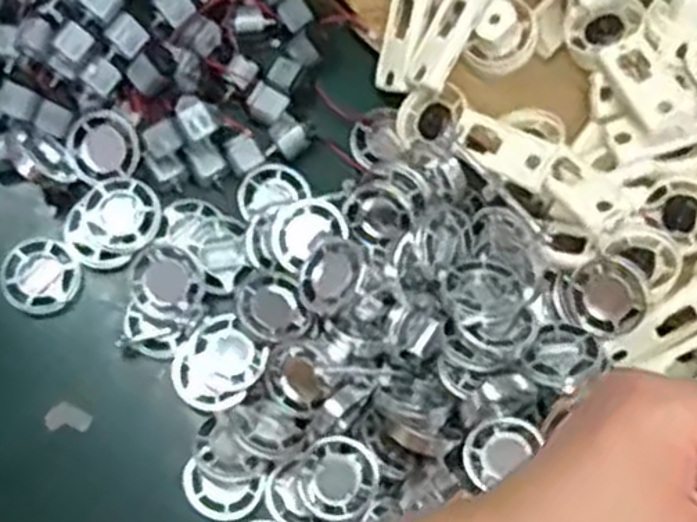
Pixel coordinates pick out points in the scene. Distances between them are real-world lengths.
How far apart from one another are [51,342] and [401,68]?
23.8 centimetres

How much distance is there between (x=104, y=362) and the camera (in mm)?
501

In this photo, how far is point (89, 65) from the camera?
512 millimetres

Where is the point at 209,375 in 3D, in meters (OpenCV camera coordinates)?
(-0.071, 0.060, 0.487)

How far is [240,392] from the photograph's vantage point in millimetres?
482

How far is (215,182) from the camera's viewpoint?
1.749 feet

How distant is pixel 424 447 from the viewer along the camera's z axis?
0.455 metres

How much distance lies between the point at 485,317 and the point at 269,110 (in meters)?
0.172

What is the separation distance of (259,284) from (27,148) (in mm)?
147

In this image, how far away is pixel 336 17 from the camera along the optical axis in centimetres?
55.0

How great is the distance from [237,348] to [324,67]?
0.172m

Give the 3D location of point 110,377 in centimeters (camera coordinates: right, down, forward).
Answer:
(-12.6, 6.2, 49.8)

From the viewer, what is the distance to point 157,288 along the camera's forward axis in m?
0.498

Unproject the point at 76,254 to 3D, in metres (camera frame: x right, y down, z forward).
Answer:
(-0.146, -0.002, 0.516)

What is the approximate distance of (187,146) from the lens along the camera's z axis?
522 mm

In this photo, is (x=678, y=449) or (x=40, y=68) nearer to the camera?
(x=678, y=449)

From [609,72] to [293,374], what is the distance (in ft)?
0.715

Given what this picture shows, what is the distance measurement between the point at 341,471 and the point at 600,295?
0.508ft

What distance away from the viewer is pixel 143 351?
19.63 inches
